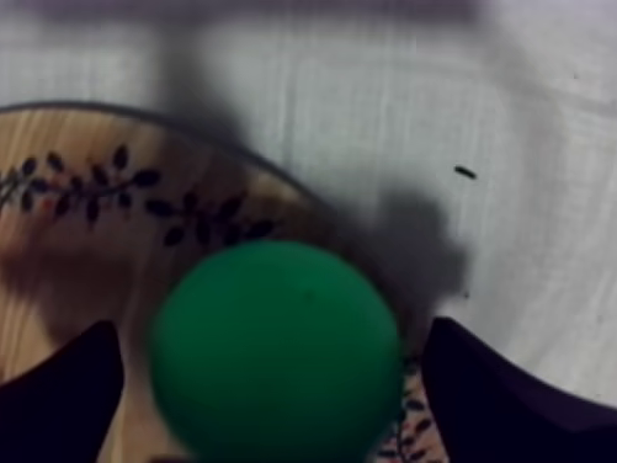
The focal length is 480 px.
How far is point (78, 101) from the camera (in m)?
0.138
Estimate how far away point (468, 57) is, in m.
0.140
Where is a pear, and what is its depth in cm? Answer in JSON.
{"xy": [277, 352], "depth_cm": 9.4}
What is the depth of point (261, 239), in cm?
14.3
